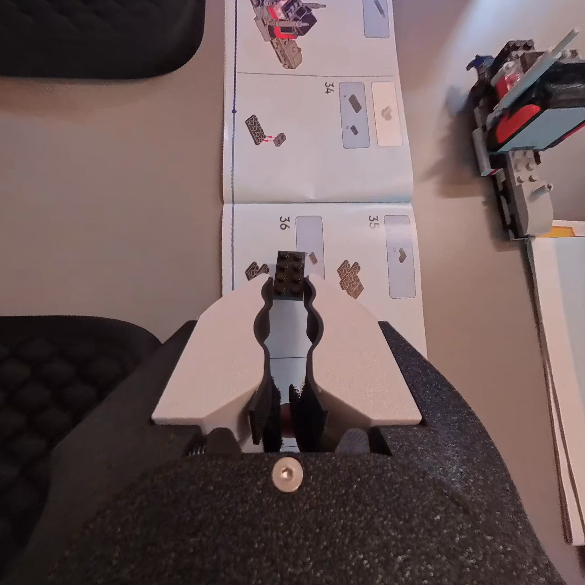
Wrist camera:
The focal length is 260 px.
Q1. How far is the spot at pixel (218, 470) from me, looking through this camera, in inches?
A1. 2.0

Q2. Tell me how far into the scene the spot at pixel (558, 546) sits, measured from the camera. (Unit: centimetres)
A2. 14.7

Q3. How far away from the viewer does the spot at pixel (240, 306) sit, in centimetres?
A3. 10.2

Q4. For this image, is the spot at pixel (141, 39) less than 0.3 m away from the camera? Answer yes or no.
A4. Yes

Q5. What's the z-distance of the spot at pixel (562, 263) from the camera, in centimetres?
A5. 17.1

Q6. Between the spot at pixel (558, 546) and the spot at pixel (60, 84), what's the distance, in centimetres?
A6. 42.5

